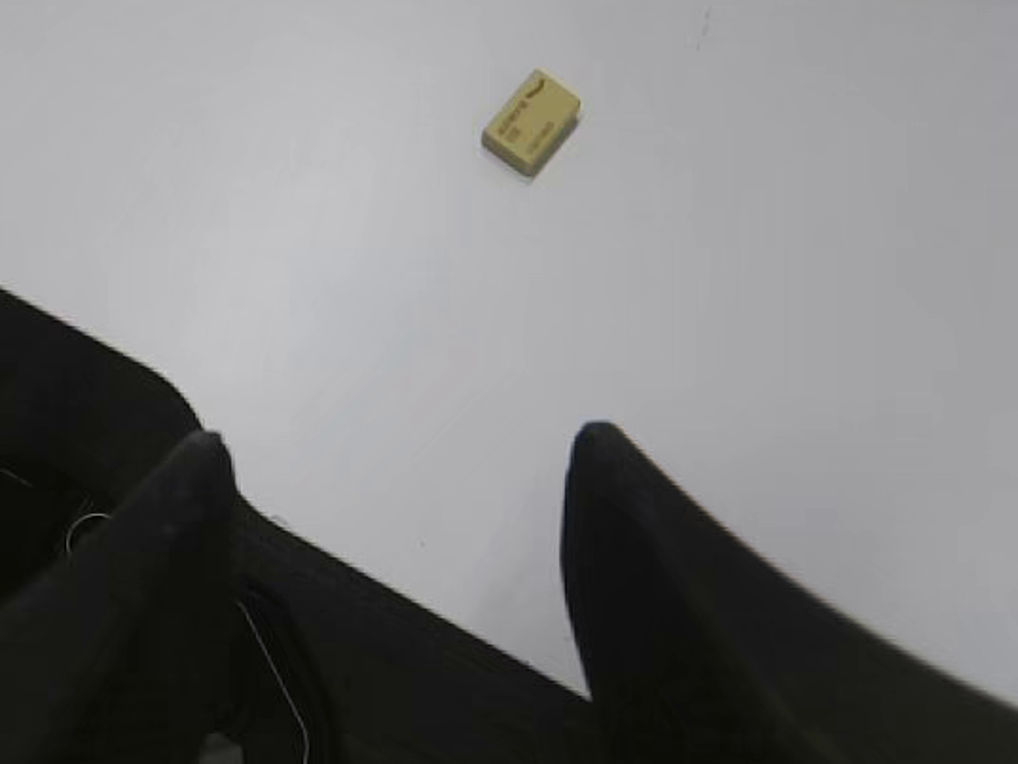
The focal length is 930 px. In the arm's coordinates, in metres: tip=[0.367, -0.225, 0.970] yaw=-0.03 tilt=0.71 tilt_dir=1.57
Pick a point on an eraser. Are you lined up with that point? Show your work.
Eraser: at (539, 116)
Going straight down, the gripper lands at: (406, 543)
Error right in the image ≈ 0.048 m
Error up in the image ≈ 0.146 m
Image right, in the arm's axes = (cos(yaw), sin(yaw)) = (cos(-0.03), sin(-0.03)) = (1.000, -0.030)
Image up, in the arm's axes = (-sin(yaw), cos(yaw)) = (0.030, 1.000)
Move = error right × image right + error up × image up = 0.048 × (1.000, -0.030) + 0.146 × (0.030, 1.000) = (0.052, 0.145) m
New position = tip + move = (0.367, -0.225) + (0.052, 0.145) = (0.419, -0.080) m
Distance to move = √(0.052² + 0.145²) = 0.154 m
Lined up (within 0.02 m)? 0.154 ≥ 0.02, so no
